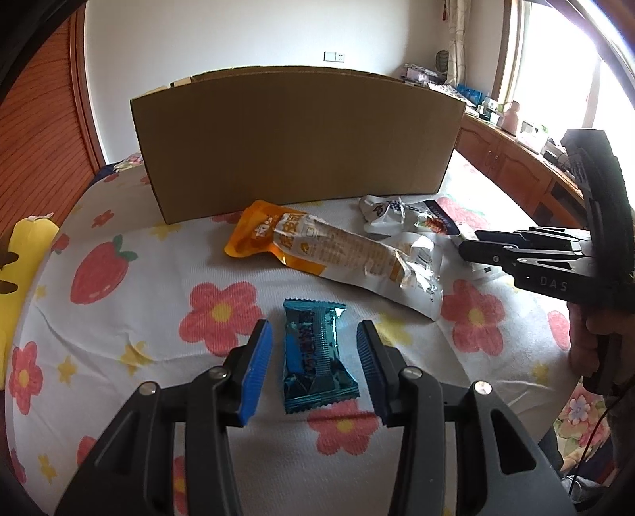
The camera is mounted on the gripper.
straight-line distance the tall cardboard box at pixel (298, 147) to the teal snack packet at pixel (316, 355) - 156 millimetres
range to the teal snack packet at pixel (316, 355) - 116 millimetres
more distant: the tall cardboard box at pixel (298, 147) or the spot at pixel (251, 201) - the spot at pixel (251, 201)
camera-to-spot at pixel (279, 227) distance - 175 millimetres
